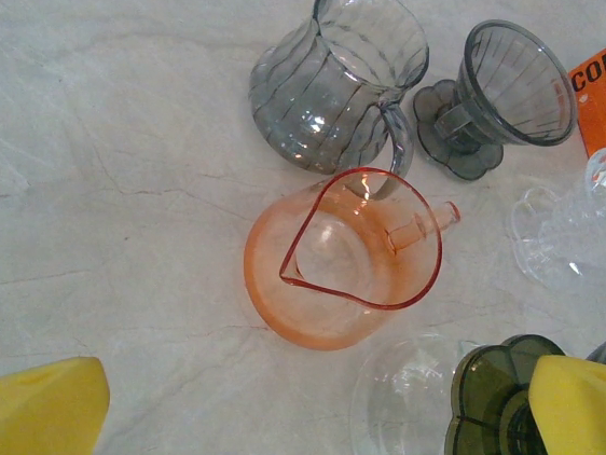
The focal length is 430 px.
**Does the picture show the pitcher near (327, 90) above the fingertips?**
Yes.

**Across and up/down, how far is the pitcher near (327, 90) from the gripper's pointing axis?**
Move 0.7 centimeters right and 3.2 centimeters up.

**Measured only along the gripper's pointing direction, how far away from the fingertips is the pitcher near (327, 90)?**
Still 18.7 centimeters.

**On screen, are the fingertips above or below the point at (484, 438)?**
In the photo, the fingertips are above the point at (484, 438).

